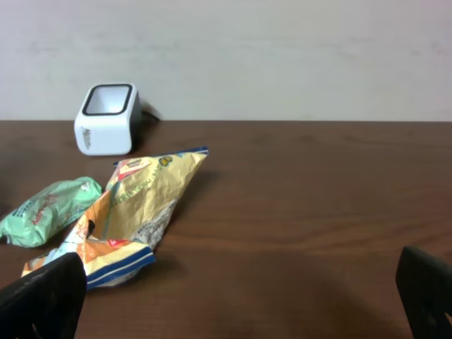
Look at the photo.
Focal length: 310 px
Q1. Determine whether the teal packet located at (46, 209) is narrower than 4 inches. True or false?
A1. True

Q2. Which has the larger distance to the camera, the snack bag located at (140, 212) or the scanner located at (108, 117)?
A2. The scanner

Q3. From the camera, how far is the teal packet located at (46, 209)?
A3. About 12.9 inches

